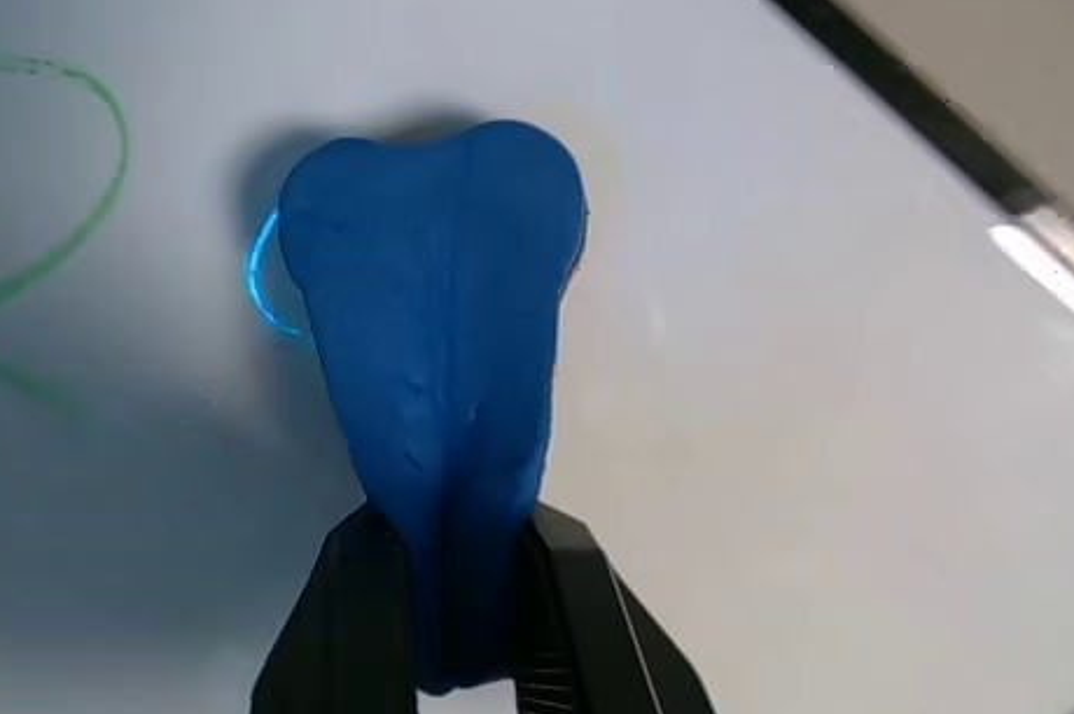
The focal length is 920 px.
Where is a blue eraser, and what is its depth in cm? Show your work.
Position in the image: (430, 255)
Opposite edges: (423, 144), (488, 679)
Size in pixels = √((488 − 423)² + (679 − 144)²) = 539 px
True size ≈ 7.1 cm
Depth = focal length × true size / size in pixels = 920 × 7.1 / 539 = 12.1 cm
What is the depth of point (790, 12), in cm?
13.9
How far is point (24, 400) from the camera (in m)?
0.16
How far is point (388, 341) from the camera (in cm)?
11.4
